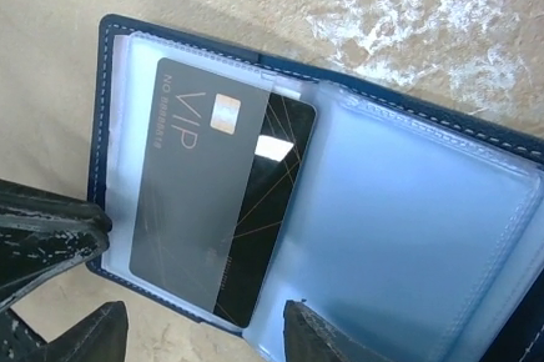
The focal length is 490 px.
Along the approach vector, what's the offset from the TCP to the grey credit card marked VIP at (x=206, y=115) in centimeters? Use a full sentence. -> Moving straight along its axis, the tool tip reaches the level of the grey credit card marked VIP at (x=206, y=115) after 4.9 cm.
How far should you strafe to line up with the dark credit card at (x=226, y=140) in centimeters? Use a full sentence. -> The side-to-side move that centers the gripper on the dark credit card at (x=226, y=140) is 0.7 cm to the right.
How deep is the dark credit card at (x=226, y=140) relative to the fingertips, in the gripper's pointing direction in centimeters? Use a full sentence. -> The dark credit card at (x=226, y=140) lies ahead of the gripper tips, along the gripper axis, by 4.4 cm.
